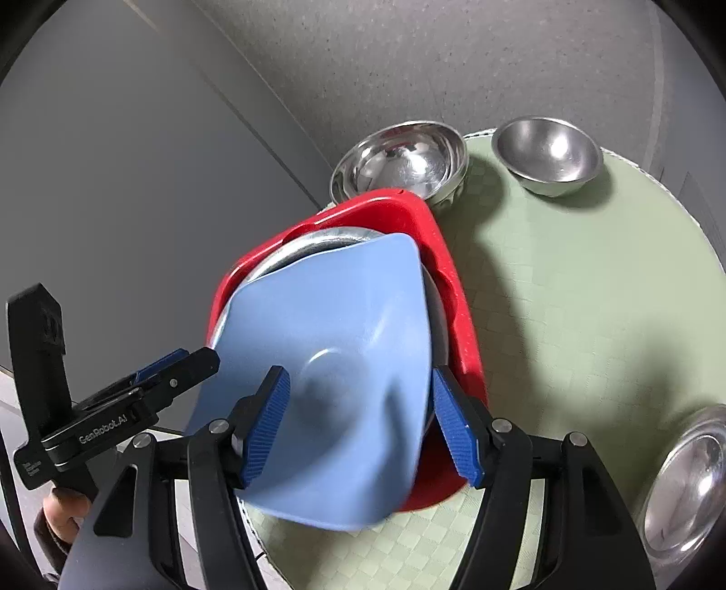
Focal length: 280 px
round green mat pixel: [590, 295]
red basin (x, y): [458, 309]
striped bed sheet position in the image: Not in frame
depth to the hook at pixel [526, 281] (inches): Not found
